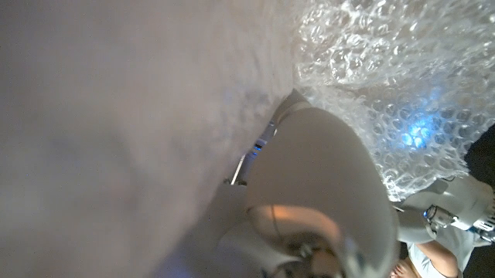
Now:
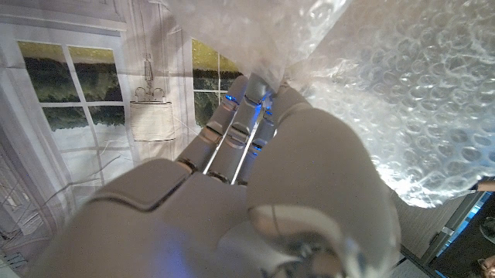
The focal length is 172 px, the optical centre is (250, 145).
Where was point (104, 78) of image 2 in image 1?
out of view
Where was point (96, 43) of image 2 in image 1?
out of view
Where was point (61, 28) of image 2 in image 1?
out of view
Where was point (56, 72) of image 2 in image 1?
out of view
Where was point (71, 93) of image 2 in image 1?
out of view
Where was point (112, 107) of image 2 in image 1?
out of view
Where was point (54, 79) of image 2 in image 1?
out of view
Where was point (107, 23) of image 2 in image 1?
out of view
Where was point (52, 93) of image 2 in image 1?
out of view
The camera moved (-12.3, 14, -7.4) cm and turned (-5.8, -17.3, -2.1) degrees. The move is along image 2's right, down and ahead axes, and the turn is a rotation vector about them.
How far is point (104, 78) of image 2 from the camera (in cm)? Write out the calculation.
Match in image 1: out of view, so can't triangulate
Depth ≈ 44.1 cm
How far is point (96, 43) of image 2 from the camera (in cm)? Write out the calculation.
Match in image 1: out of view, so can't triangulate
Depth ≈ 40.8 cm
